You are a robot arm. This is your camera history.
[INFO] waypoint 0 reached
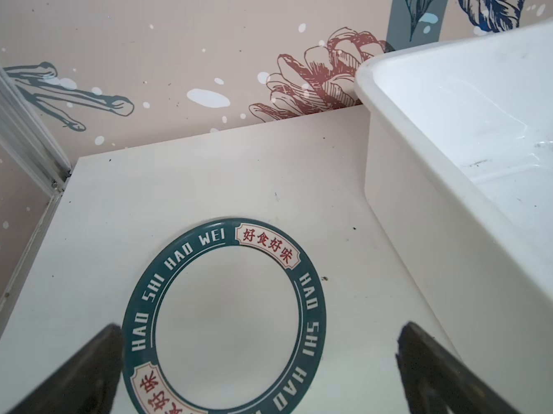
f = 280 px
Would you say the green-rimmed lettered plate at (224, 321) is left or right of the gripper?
Left.
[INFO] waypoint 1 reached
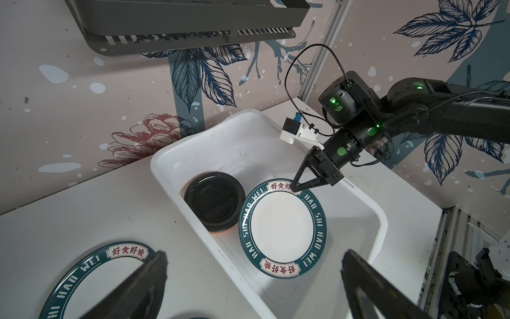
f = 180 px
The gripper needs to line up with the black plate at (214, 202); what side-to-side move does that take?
10 cm to the left.
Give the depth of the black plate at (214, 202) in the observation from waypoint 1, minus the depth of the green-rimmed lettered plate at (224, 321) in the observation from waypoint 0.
19 cm.
